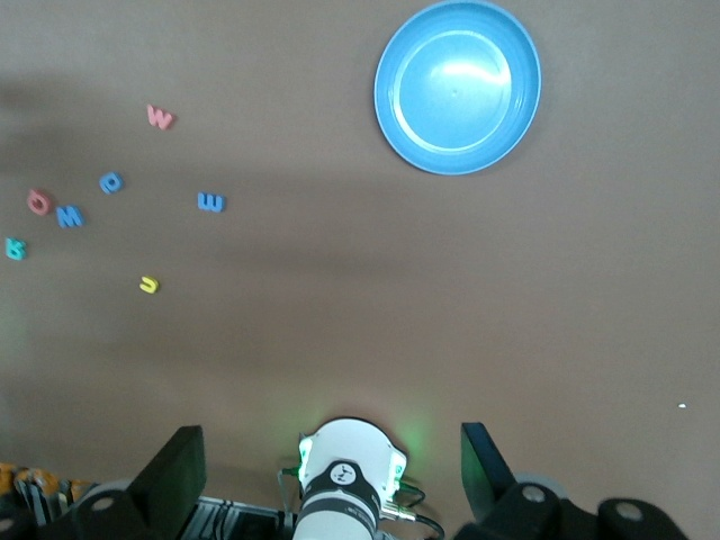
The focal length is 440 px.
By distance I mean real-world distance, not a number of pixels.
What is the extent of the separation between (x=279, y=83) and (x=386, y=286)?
314mm

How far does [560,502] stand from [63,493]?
1.14 metres

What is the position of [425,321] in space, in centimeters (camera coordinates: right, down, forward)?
(9.6, 7.5, 65.9)

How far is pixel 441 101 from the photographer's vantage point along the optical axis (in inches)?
21.38

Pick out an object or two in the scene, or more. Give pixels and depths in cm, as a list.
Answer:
- blue plate [457, 87]: 53.5 cm

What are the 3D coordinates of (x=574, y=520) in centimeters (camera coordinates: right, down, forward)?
(4.9, 5.8, 10.0)

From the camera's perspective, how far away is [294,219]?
0.63 meters

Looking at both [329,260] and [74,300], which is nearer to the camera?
[329,260]

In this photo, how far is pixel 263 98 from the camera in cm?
57.6

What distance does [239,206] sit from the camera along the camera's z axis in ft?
2.08

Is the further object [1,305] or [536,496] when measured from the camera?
[1,305]

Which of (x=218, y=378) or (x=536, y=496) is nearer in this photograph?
(x=536, y=496)

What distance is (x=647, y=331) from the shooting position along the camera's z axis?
2.021ft

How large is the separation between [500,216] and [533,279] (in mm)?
105

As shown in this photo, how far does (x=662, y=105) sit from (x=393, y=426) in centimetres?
59.7

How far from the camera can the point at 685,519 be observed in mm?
724

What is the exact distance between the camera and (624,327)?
0.62 meters

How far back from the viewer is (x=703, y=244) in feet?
1.85
